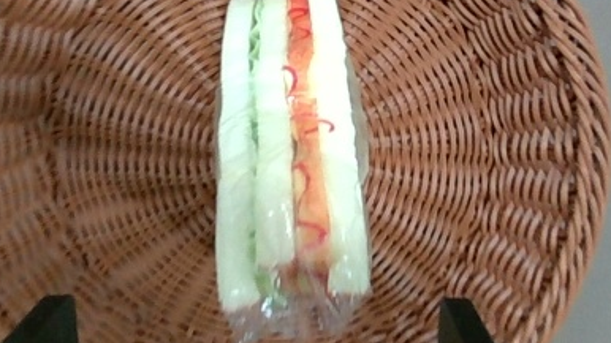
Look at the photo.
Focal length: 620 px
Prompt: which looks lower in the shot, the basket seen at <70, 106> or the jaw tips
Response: The jaw tips.

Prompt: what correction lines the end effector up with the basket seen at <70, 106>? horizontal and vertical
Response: 0.101 metres to the left, then 0.032 metres up.

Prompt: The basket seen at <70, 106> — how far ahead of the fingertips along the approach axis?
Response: 0.137 metres.

